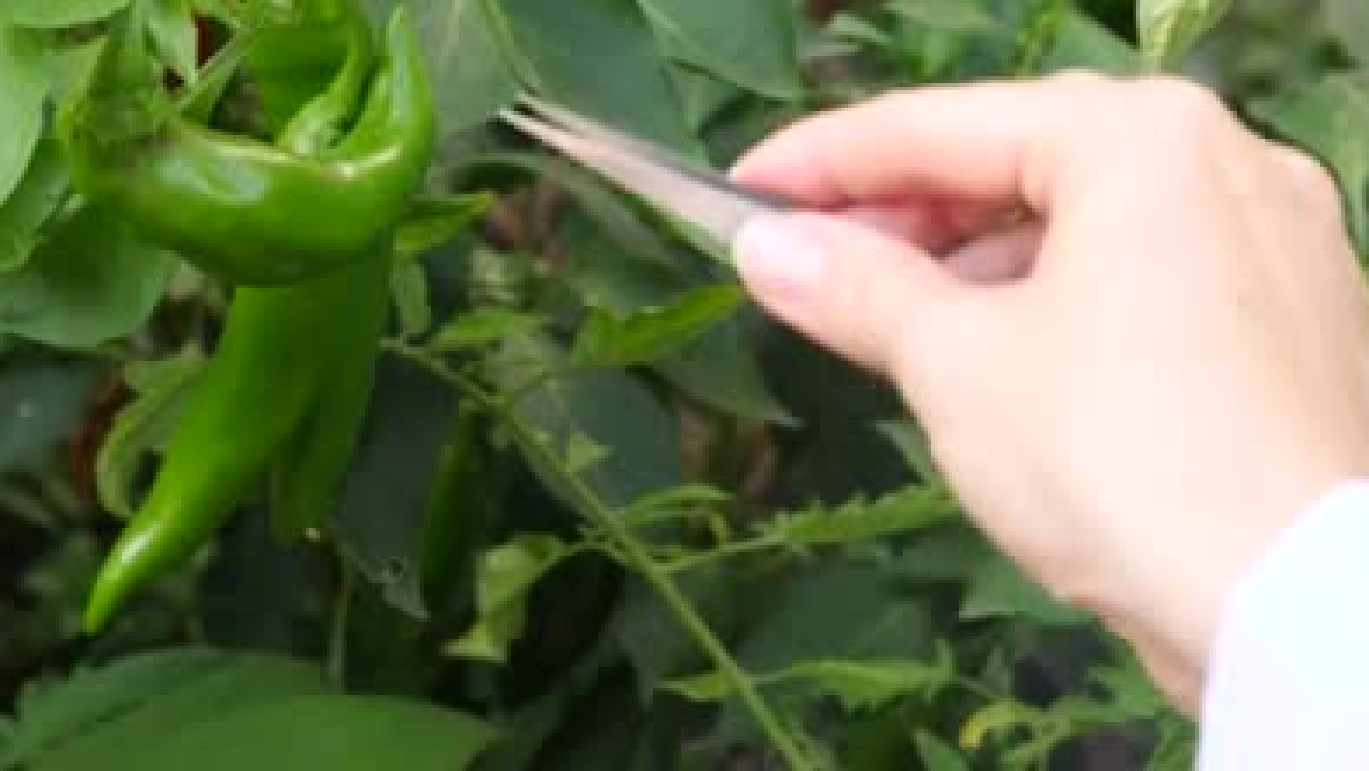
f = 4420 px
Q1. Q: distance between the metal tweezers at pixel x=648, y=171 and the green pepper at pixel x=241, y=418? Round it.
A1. 12 cm

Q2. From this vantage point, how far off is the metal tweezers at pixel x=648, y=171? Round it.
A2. 70 cm

